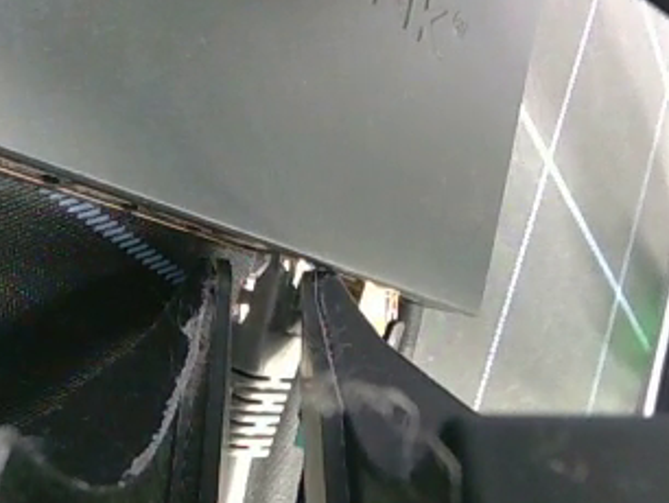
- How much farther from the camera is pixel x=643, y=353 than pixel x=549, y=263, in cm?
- 11.8 cm.
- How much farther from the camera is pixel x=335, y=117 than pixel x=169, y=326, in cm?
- 2.6 cm.
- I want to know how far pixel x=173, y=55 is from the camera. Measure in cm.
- 10.5 cm.
